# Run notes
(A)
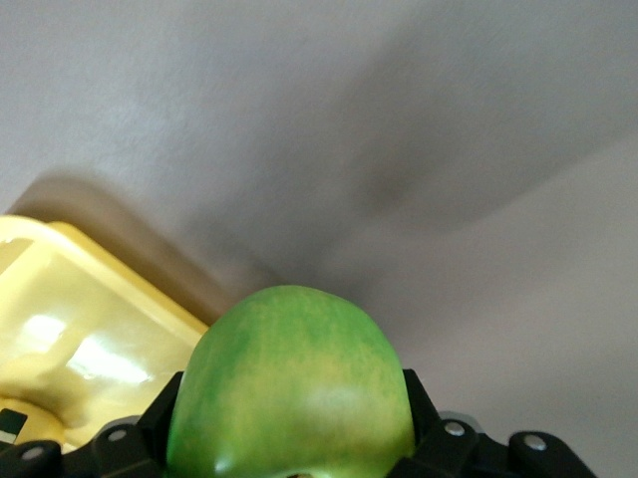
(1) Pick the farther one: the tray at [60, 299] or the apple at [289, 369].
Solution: The tray.
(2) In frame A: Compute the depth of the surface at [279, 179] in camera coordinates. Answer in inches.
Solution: 8.5 inches.
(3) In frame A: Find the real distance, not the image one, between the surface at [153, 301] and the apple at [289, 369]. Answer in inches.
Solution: 6.8 inches.
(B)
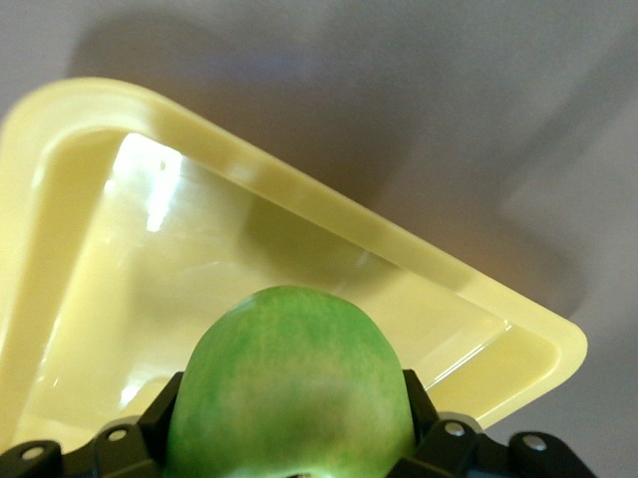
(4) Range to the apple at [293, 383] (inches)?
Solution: 4.0 inches.
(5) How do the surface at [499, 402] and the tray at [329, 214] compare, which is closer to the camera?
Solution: The tray at [329, 214].
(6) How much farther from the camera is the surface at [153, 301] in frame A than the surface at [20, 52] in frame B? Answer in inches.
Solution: 4.7 inches.
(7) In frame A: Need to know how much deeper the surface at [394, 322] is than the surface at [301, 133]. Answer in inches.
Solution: 3.2 inches.
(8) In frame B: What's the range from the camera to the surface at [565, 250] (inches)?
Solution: 7.5 inches.
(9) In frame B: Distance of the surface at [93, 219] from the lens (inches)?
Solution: 6.2 inches.
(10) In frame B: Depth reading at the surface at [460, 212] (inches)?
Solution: 6.9 inches.
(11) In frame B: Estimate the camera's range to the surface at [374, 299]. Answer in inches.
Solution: 7.9 inches.
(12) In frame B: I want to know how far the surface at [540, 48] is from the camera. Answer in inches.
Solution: 5.3 inches.
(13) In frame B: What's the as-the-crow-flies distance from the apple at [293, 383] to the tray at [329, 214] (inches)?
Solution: 2.2 inches.
